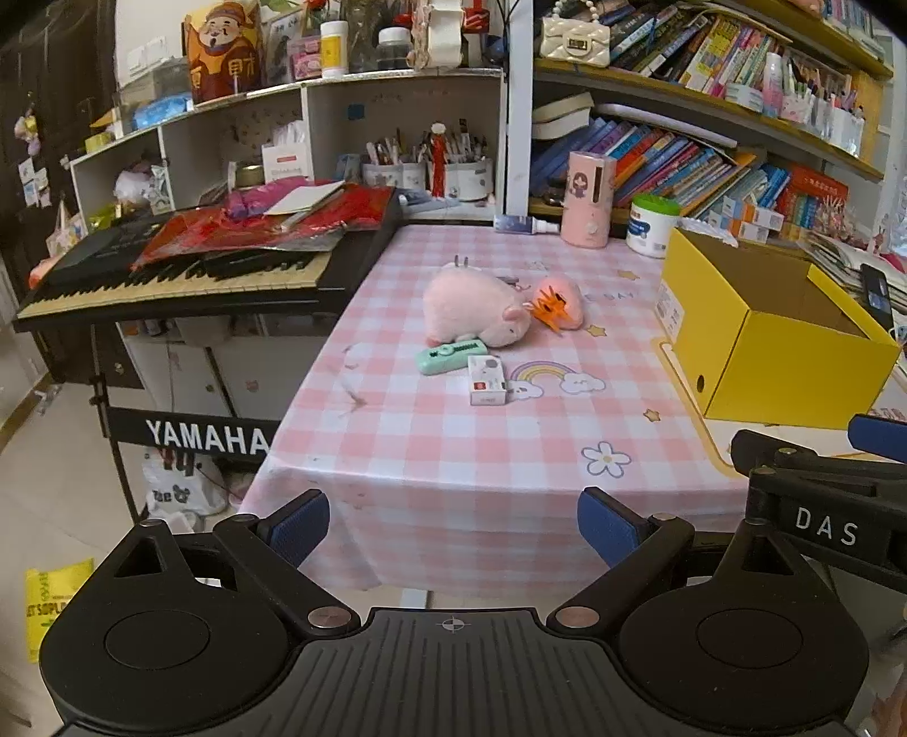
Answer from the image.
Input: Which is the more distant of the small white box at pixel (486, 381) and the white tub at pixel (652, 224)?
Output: The white tub.
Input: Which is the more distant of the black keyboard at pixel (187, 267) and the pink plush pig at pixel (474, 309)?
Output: The black keyboard.
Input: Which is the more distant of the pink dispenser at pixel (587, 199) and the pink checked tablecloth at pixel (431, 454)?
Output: The pink dispenser.
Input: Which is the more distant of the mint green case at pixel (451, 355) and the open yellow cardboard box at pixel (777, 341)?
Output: The mint green case.
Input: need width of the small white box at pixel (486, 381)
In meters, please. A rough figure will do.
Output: About 0.03 m.
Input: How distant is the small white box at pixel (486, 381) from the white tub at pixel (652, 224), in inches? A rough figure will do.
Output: About 20 in.
